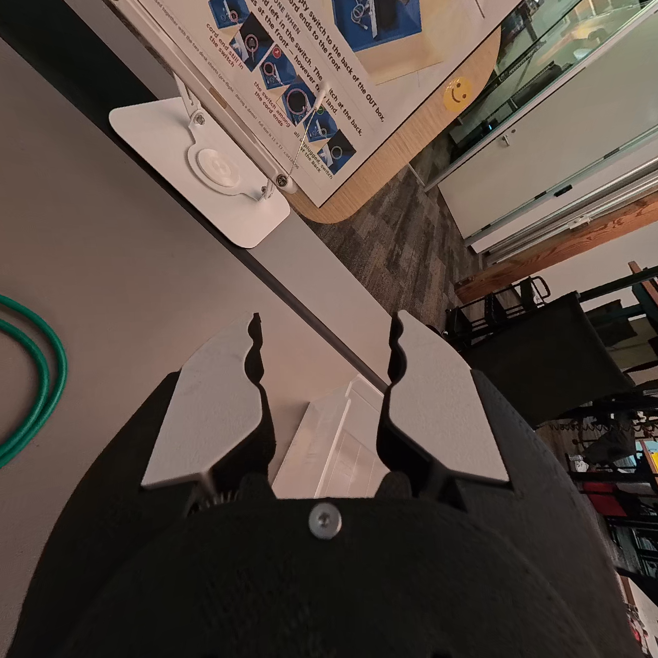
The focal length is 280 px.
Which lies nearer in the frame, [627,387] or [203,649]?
[203,649]

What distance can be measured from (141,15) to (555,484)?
40.4cm

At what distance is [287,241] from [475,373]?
428 millimetres

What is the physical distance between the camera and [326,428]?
0.969ft

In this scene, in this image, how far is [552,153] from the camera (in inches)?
122.02

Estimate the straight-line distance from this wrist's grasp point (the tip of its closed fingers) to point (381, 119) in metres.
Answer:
0.239

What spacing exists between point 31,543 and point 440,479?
291 millimetres

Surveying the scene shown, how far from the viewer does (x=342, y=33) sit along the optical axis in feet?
0.788

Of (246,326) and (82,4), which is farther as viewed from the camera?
(82,4)

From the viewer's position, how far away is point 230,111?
0.892 ft

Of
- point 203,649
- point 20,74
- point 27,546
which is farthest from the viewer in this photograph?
point 20,74

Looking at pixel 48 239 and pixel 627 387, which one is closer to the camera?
pixel 48 239

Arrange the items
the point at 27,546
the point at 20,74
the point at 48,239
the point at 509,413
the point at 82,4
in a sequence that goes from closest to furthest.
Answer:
1. the point at 509,413
2. the point at 27,546
3. the point at 48,239
4. the point at 20,74
5. the point at 82,4

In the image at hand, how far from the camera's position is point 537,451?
2.61 inches

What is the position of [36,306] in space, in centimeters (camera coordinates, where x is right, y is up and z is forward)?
(-25.0, 1.9, 23.6)

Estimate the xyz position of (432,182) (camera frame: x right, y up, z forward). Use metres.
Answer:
(1.294, 1.835, 3.458)

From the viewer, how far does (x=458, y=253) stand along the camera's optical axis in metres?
3.507

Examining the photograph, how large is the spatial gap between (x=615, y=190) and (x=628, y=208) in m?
1.929

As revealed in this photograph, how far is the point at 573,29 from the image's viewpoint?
298.6 cm

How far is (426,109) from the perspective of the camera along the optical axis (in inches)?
10.35

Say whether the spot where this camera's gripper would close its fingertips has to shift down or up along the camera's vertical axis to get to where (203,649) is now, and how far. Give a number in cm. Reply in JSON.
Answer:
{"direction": "down", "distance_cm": 5.0}

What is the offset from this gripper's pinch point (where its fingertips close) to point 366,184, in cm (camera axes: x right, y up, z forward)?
(4.2, 15.1, 15.5)

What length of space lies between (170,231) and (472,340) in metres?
2.651

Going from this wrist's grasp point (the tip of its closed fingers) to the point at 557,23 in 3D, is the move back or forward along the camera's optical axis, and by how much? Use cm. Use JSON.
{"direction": "forward", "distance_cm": 315.4}

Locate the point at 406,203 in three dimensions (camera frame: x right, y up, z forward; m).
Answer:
(0.828, 1.339, 2.943)

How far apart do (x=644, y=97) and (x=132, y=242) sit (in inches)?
173.53

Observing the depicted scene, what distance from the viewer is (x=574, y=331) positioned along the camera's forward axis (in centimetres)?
70.0
